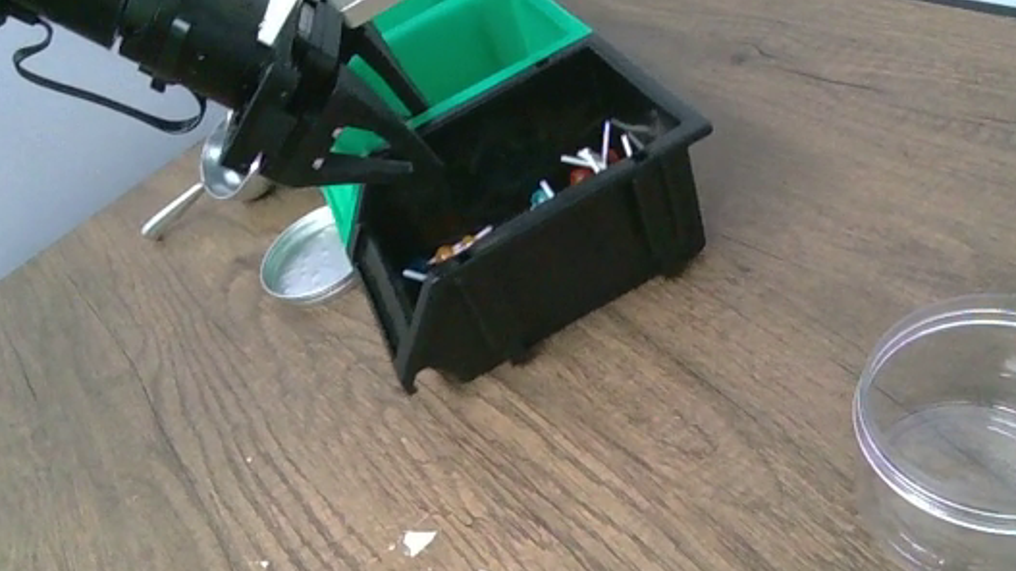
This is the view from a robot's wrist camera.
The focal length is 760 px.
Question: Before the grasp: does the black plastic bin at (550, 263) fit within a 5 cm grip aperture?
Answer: No

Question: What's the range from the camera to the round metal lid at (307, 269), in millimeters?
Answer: The camera is 494 mm from the round metal lid at (307, 269).

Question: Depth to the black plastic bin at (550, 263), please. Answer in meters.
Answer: Roughly 0.354 m from the viewpoint.

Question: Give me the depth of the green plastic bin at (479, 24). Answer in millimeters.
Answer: Somewhere near 483 mm.

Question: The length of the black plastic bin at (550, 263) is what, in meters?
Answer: Probably 0.189 m.

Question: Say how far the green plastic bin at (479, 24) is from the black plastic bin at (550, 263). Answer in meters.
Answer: Roughly 0.220 m in a straight line.

